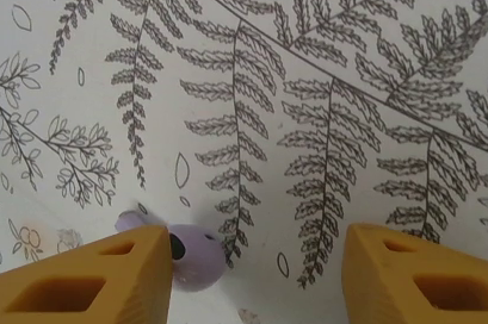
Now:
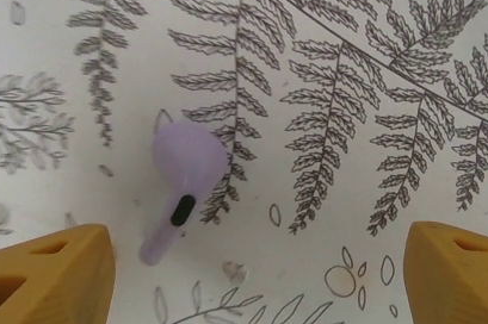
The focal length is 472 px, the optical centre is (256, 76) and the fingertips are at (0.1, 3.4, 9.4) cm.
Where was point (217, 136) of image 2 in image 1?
[225, 179]
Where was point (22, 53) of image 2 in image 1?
[85, 108]
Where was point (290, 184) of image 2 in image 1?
[295, 232]
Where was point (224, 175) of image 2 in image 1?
[233, 219]
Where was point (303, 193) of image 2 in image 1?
[308, 244]
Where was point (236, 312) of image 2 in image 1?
out of view
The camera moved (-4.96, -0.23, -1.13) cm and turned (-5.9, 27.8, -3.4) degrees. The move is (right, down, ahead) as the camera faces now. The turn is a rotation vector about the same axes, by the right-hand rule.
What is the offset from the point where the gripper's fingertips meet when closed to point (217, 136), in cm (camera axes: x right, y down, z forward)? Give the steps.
In image 1: (225, 179)
Lens distortion: small
With the camera's turn undone = (225, 179) rotated by (5.9, -27.8, 3.4) degrees = (-37, 131)
Shift in x = -37 - 217 = -254 px
Pixels from centre = -37 - 256 = -293 px
Depth = (focal length * move right - pixels from centre * move ahead) / shift = (472 * (-4.96) - (-293) * (-1.13)) / (-254) = (-2341.12 - 331.09) / (-254) = -2672.21 / (-254) = 10.5 cm
Right of the camera = (x - centre x) * depth / focal length = (217 - 256) * 10.5 / 472 = -0.9 cm
Down from the camera = (y - centre y) * depth / focal length = (136 - 76) * 10.5 / 472 = 1.3 cm
Offset = (right, down, depth) - fingertips = (-0.9, 1.3, 10.5) - (0.1, 3.4, 9.4) = (-1.0, -2.1, 1.1) cm
Would the fingertips close on that exact spot? no
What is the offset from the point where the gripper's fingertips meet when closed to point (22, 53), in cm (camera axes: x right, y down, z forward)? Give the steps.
In image 1: (85, 108)
Lens distortion: small
With the camera's turn undone = (85, 108) rotated by (5.9, -27.8, 3.4) degrees = (-264, 38)
Shift in x = -264 - 22 = -286 px
Pixels from centre = -264 - 256 = -520 px
Depth = (focal length * move right - pixels from centre * move ahead) / shift = (472 * (-4.96) - (-520) * (-1.13)) / (-286) = (-2341.12 - 587.6) / (-286) = -2928.72 / (-286) = 10.2 cm
Right of the camera = (x - centre x) * depth / focal length = (22 - 256) * 10.2 / 472 = -5.1 cm
Down from the camera = (y - centre y) * depth / focal length = (53 - 76) * 10.2 / 472 = -0.5 cm
Offset = (right, down, depth) - fingertips = (-5.1, -0.5, 10.2) - (0.1, 3.4, 9.4) = (-5.2, -3.9, 0.8) cm
Would the fingertips close on that exact spot? no
